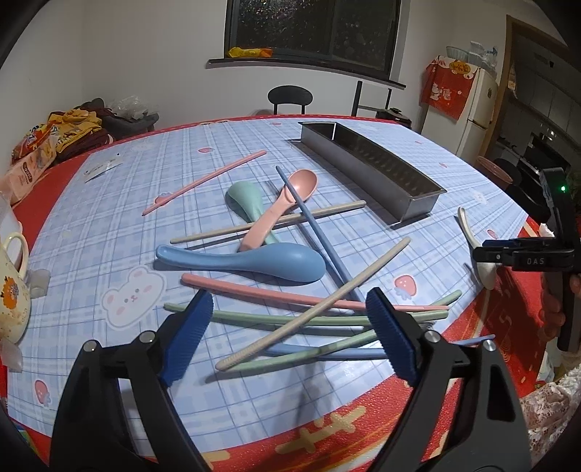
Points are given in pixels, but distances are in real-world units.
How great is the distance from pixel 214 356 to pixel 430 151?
0.702m

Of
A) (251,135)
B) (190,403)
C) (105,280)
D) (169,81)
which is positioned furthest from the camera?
(169,81)

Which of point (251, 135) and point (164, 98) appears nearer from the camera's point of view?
point (251, 135)

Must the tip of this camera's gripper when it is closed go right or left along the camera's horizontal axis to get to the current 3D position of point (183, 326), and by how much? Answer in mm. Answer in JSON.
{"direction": "left", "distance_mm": 42}

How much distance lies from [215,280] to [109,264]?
12.1cm

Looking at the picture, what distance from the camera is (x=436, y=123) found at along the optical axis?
1512mm

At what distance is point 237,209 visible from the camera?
0.808 feet

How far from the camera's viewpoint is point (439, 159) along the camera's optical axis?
49.4 cm

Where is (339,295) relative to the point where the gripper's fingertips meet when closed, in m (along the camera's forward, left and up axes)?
(0.024, -0.036, -0.010)

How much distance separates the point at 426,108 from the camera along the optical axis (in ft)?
5.376

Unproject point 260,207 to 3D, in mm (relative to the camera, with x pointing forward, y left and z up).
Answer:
(234, 31, 27)

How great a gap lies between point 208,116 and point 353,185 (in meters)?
1.149

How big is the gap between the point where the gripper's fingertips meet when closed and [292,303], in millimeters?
41

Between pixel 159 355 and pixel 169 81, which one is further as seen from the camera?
pixel 169 81

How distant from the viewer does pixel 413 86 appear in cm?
149.0

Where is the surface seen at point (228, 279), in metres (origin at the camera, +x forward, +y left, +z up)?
(0.177, 0.051, -0.038)

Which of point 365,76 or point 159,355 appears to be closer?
point 159,355

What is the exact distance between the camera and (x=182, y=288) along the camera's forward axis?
165 mm

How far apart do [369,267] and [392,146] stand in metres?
0.443

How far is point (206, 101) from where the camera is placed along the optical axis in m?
1.038

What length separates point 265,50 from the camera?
945 millimetres

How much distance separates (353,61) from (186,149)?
165.5 centimetres

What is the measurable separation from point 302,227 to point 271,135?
29.8 centimetres

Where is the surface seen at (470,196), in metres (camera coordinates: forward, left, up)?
(0.357, -0.383, 0.078)

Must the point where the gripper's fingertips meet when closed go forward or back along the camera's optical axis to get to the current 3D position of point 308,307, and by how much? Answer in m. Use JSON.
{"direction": "forward", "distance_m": 0.034}

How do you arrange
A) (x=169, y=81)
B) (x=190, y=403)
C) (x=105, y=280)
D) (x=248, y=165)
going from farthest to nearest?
(x=169, y=81) → (x=248, y=165) → (x=105, y=280) → (x=190, y=403)

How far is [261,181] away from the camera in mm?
296
